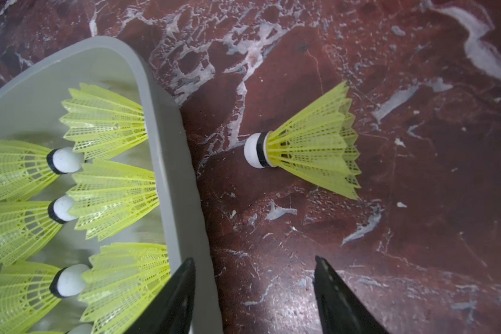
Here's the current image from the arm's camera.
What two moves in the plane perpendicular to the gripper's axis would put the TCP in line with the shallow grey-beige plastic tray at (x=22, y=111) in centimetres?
left by 23.7 centimetres / up by 3.5 centimetres

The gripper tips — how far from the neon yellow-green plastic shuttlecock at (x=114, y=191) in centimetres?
about 12.3 centimetres

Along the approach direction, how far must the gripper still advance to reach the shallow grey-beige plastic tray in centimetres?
about 13.4 centimetres

